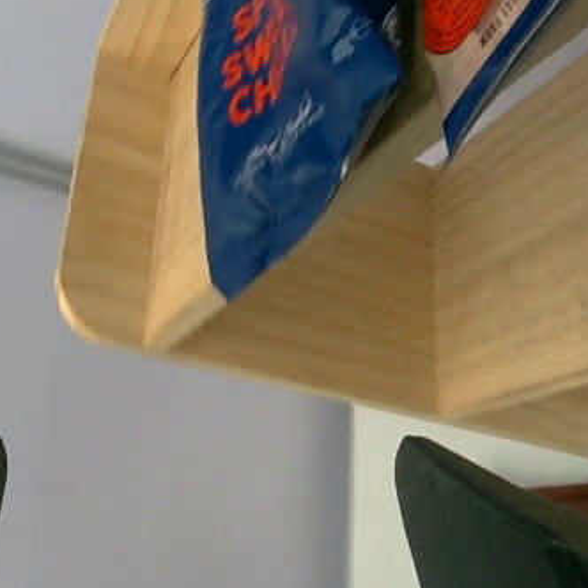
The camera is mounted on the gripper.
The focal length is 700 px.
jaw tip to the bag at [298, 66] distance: 12.2 centimeters
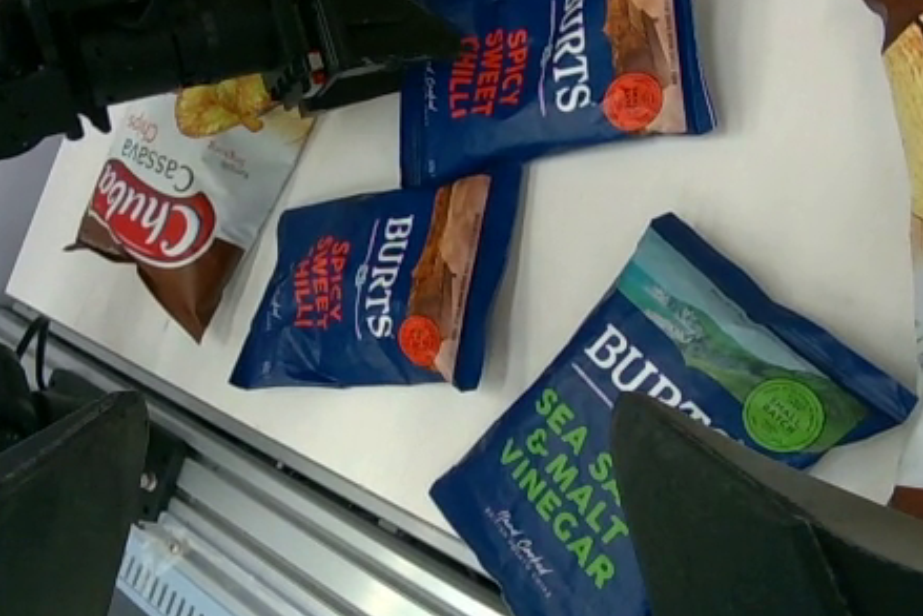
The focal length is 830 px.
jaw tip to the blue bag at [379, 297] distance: 32.8 centimeters
